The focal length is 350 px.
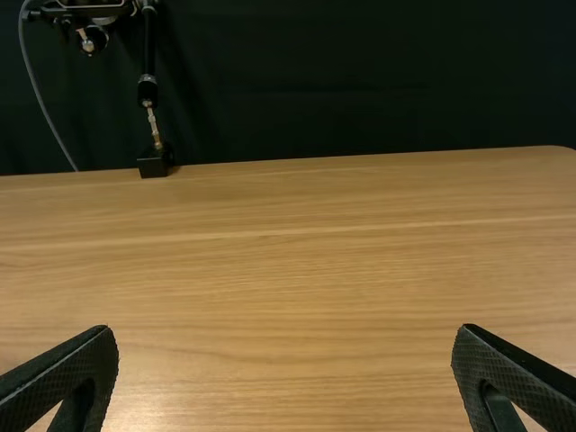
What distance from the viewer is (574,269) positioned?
0.332 m

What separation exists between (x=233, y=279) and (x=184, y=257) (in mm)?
71

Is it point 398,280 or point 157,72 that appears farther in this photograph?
point 157,72

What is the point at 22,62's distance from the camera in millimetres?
633

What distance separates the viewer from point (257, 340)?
285 millimetres

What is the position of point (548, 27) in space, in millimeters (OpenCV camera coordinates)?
(446, -319, 580)

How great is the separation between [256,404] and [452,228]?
0.966ft

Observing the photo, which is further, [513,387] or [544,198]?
[544,198]

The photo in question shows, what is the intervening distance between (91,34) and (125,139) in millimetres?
256

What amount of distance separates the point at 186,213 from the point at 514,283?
0.381 meters

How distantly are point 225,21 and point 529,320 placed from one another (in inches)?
23.88

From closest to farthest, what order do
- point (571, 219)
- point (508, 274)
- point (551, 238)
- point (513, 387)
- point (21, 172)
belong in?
point (513, 387)
point (508, 274)
point (551, 238)
point (571, 219)
point (21, 172)

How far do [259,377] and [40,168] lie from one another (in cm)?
73.9

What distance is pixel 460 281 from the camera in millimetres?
329

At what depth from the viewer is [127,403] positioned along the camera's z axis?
0.245m

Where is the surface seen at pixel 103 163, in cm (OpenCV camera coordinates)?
(-38.0, -11.5, 73.7)

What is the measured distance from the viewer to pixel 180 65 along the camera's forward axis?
638 mm

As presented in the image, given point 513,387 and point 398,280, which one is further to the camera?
point 398,280

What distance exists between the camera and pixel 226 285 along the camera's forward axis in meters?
0.344

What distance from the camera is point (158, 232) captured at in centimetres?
43.5

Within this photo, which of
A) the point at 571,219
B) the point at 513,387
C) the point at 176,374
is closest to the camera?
the point at 513,387

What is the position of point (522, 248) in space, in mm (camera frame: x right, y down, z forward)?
(253, 33, 364)

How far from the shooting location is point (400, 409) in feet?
0.751
